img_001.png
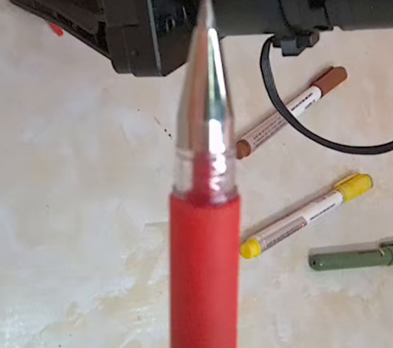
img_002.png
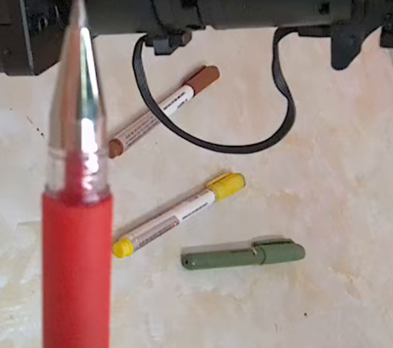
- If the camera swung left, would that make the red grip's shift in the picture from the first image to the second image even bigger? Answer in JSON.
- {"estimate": "no"}
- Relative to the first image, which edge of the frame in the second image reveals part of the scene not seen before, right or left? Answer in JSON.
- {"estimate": "right"}
